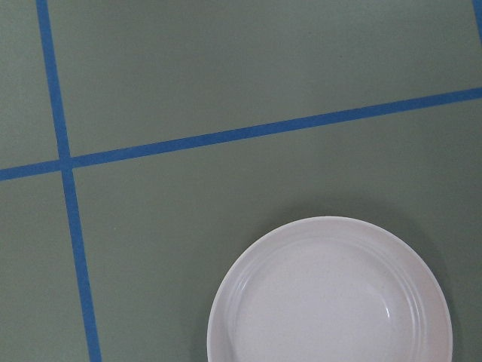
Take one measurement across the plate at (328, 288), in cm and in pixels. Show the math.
Real size ≈ 18.6 cm
Edge pixels: (218, 289), (440, 289)
Size in the image = 440 − 218 = 222 px
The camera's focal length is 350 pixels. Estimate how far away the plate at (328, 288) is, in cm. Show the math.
Depth = focal length × real size / size in the image = 350 × 18.6 / 222 = 29.3 cm
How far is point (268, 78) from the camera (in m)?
0.32
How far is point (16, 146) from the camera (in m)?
0.32
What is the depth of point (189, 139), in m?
0.32
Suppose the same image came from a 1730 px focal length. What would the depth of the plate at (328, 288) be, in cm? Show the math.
Depth = focal length × real size / size in the image = 1730 × 18.6 / 222 = 144.9 cm
